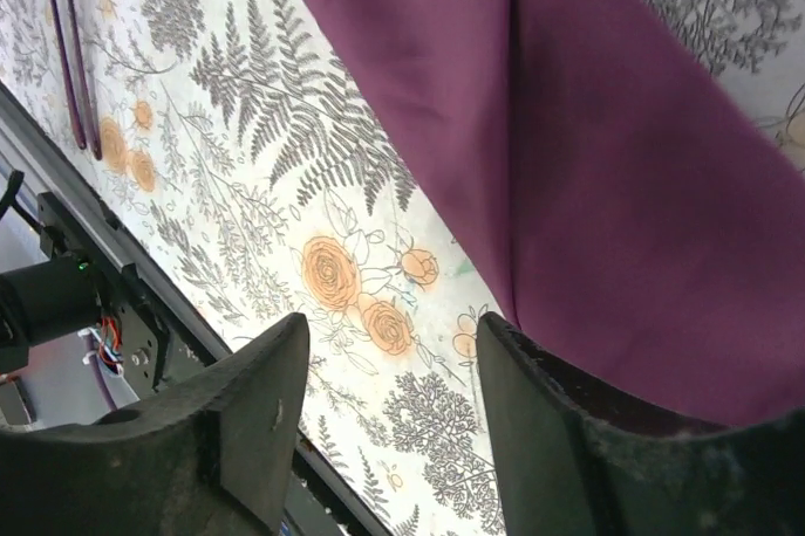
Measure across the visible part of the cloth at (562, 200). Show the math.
Physical span ≈ 9.3 cm
Edge pixels: (482, 275), (704, 71)
Apparent span = sqrt((704 - 482)^2 + (275 - 71)^2) = 301 px
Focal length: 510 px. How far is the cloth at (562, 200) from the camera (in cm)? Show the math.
Distance from the camera = focal length * physical span / apparent span = 510 * 9.3 / 301 = 15.8 cm
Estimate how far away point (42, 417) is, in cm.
71.9
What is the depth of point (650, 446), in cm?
4.6
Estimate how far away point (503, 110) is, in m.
0.163
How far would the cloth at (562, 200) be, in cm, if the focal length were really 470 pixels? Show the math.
Distance from the camera = focal length * physical span / apparent span = 470 * 9.3 / 301 = 14.5 cm
